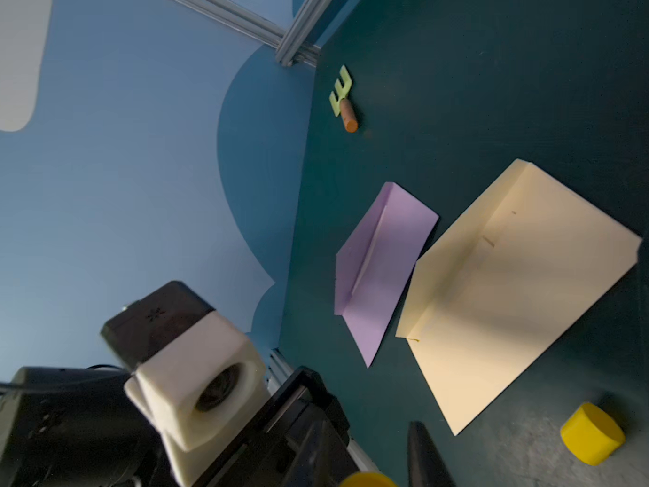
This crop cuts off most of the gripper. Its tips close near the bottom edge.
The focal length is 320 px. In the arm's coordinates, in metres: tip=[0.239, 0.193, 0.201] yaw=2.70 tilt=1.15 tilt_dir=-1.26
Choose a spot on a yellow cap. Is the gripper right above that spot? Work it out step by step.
Yellow cap: at (591, 433)
Where the gripper would land: (632, 401)
Gap right in the image ≈ -0.016 m
Gap up in the image ≈ -0.018 m
Image right, in the arm's axes = (cos(yaw), sin(yaw)) = (cos(2.70), sin(2.70)) = (-0.904, 0.427)
Image up, in the arm's axes = (-sin(yaw), cos(yaw)) = (-0.427, -0.904)
Move = gap right × image right + gap up × image up = -0.016 × (-0.904, 0.427) + (-0.018) × (-0.427, -0.904) = (0.022, 0.009) m
Goal = tip + move = (0.239, 0.193) + (0.022, 0.009) = (0.261, 0.202) m
Distance to move = √(0.022² + 0.009²) = 0.024 m
Lined up (within 0.02 m)? 0.024 ≥ 0.02, so no
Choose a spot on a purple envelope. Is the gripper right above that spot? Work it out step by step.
Purple envelope: at (379, 253)
Where the gripper would land: (632, 401)
Gap right in the image ≈ -0.258 m
Gap up in the image ≈ 0.156 m
Image right, in the arm's axes = (cos(yaw), sin(yaw)) = (cos(2.70), sin(2.70)) = (-0.904, 0.427)
Image up, in the arm's axes = (-sin(yaw), cos(yaw)) = (-0.427, -0.904)
Move = gap right × image right + gap up × image up = -0.258 × (-0.904, 0.427) + 0.156 × (-0.427, -0.904) = (0.167, -0.251) m
Goal = tip + move = (0.239, 0.193) + (0.167, -0.251) = (0.406, -0.058) m
Distance to move = √(0.167² + (-0.251)²) = 0.301 m
Lined up (within 0.02 m)? 0.301 ≥ 0.02, so no
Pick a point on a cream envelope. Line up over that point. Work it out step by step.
Cream envelope: at (532, 253)
Where the gripper would land: (632, 401)
Gap right in the image ≈ -0.047 m
Gap up in the image ≈ 0.102 m
Image right, in the arm's axes = (cos(yaw), sin(yaw)) = (cos(2.70), sin(2.70)) = (-0.904, 0.427)
Image up, in the arm's axes = (-sin(yaw), cos(yaw)) = (-0.427, -0.904)
Move = gap right × image right + gap up × image up = -0.047 × (-0.904, 0.427) + 0.102 × (-0.427, -0.904) = (-0.001, -0.112) m
Goal = tip + move = (0.239, 0.193) + (-0.001, -0.112) = (0.238, 0.081) m
Distance to move = √((-0.001)² + (-0.112)²) = 0.112 m
Already lined up (within 0.02 m)? 0.112 ≥ 0.02, so no
